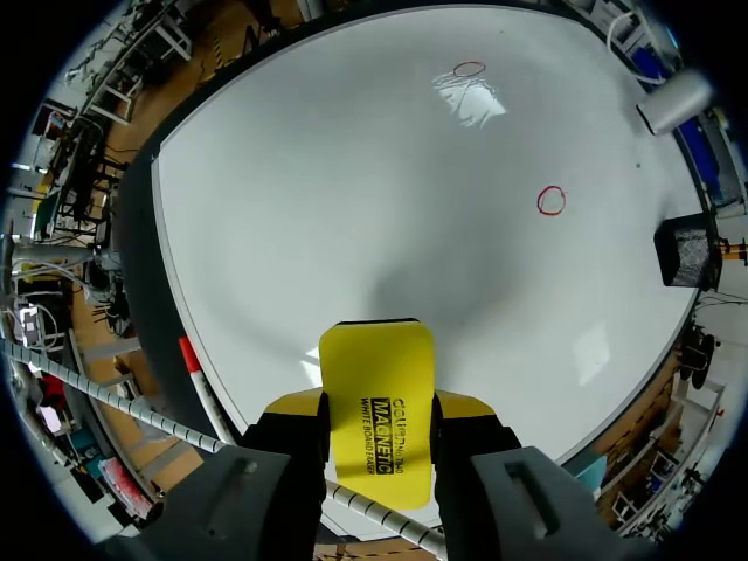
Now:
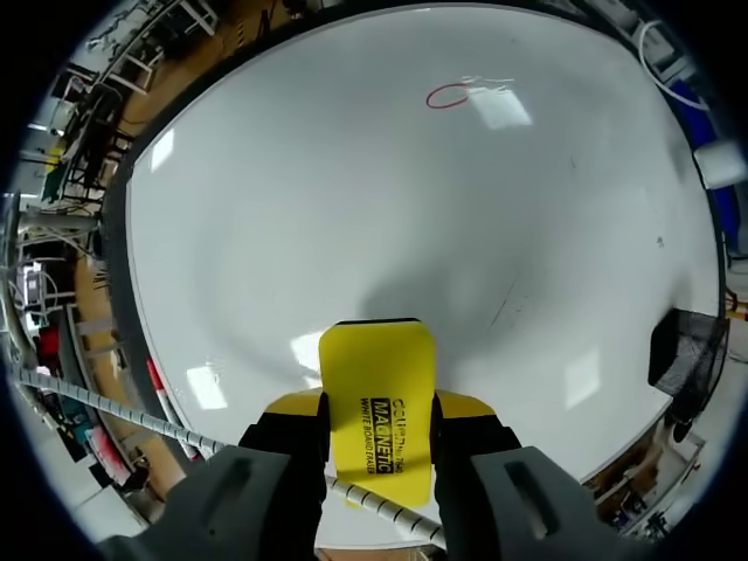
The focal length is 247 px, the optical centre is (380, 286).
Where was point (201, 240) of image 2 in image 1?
[264, 182]
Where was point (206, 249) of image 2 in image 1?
[270, 189]
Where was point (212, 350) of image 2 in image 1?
[277, 290]
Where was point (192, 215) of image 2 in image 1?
[249, 165]
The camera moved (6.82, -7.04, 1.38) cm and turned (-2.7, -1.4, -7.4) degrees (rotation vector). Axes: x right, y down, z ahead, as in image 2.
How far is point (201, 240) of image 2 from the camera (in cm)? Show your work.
In image 1: (264, 182)
Lens distortion: too large to triangulate
Depth by eye ≈ 16.6 cm
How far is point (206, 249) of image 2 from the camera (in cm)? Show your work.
In image 1: (270, 189)
Lens distortion: too large to triangulate
Depth by eye ≈ 16.6 cm
